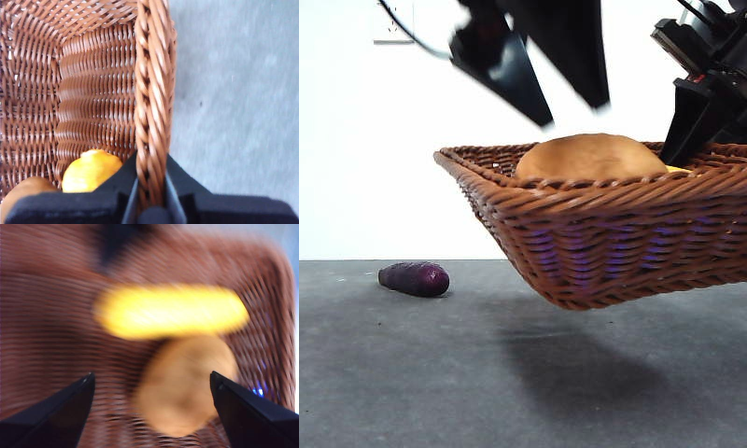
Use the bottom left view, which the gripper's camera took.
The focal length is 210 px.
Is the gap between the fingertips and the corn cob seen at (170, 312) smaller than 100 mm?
yes
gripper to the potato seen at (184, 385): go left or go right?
right
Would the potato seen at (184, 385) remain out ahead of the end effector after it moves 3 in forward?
no
